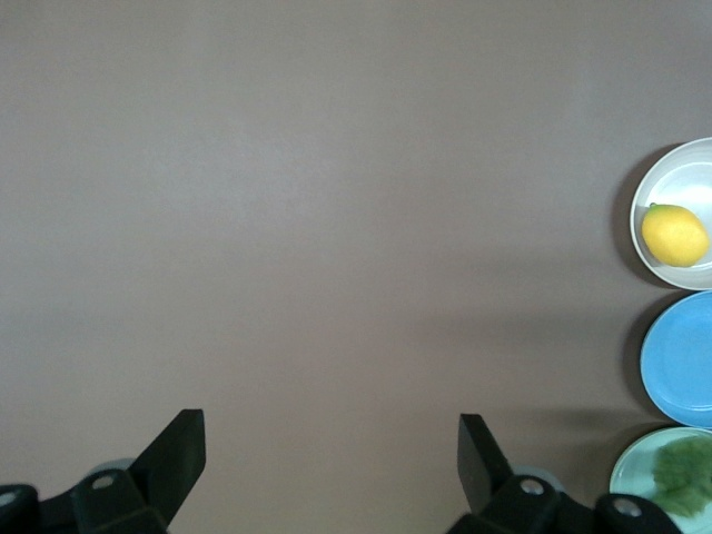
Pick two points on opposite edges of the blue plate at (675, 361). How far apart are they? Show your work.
Physical size ≈ 16.5 cm
Opposite edges: (676, 304), (676, 419)
Size in pixels = 419 - 304 = 115 px
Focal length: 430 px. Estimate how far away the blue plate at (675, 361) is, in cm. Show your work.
Distance from the camera = focal length * physical size / size in pixels = 430 * 16.5 / 115 = 61.7 cm
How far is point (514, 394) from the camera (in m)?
0.629
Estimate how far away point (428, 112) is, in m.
0.585
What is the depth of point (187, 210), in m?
0.621
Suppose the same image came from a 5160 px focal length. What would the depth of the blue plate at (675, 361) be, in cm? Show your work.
Distance from the camera = focal length * physical size / size in pixels = 5160 * 16.5 / 115 = 740.3 cm
